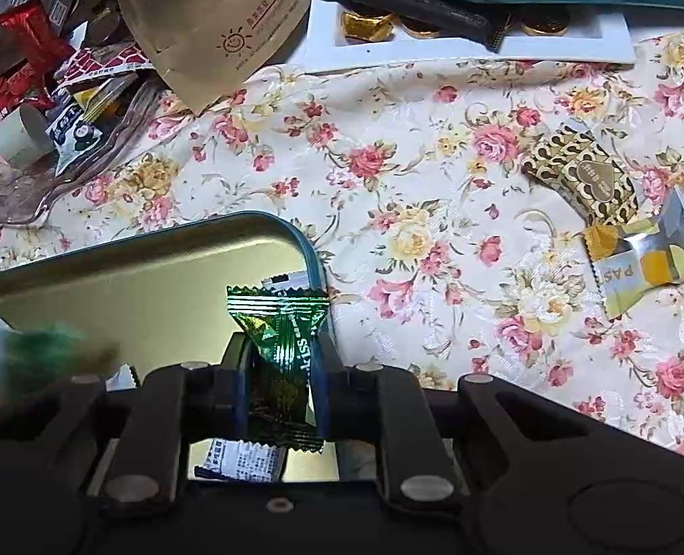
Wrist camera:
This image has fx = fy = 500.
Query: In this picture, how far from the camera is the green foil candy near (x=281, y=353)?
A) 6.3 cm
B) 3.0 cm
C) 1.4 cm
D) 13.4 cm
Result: D
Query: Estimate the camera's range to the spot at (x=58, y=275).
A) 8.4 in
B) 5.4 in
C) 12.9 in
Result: C
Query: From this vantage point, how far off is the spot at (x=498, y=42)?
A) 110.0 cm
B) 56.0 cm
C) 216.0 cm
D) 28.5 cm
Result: D
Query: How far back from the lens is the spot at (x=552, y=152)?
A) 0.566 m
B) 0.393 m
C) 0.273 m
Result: C
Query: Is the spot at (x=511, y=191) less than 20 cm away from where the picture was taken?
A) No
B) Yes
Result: A
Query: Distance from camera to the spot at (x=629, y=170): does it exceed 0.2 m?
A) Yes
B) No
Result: A
